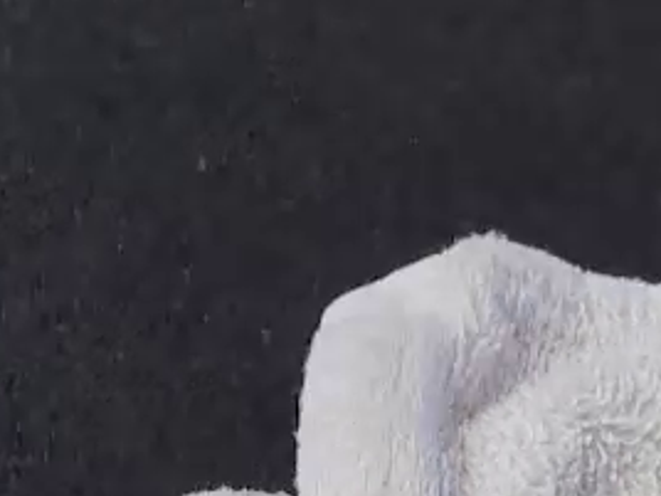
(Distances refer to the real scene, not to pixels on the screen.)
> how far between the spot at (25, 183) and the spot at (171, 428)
Measured point to point, the spot at (25, 183) and the spot at (171, 428) are 4.5 centimeters apart.
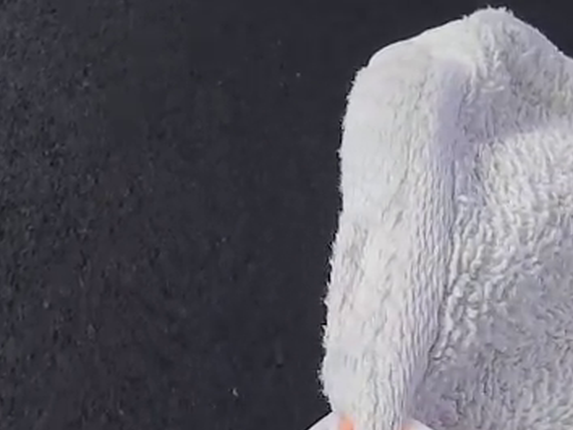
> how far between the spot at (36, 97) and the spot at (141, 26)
Measured point to point, the spot at (36, 97) and the spot at (141, 26) are 3.6 centimeters apart.
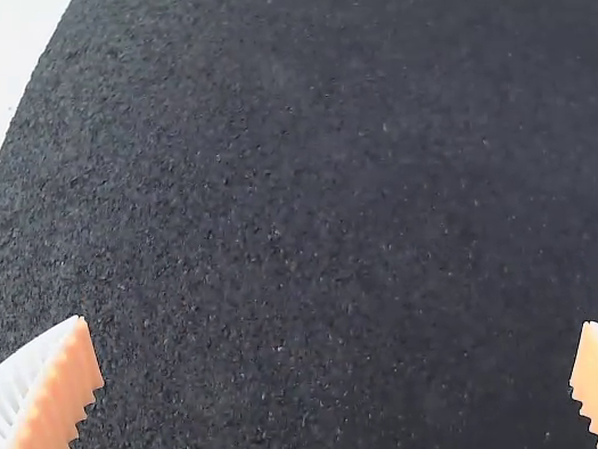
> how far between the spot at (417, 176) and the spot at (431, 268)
Measured point to point, the spot at (417, 176) and the spot at (431, 268) are 3.9 centimeters apart.
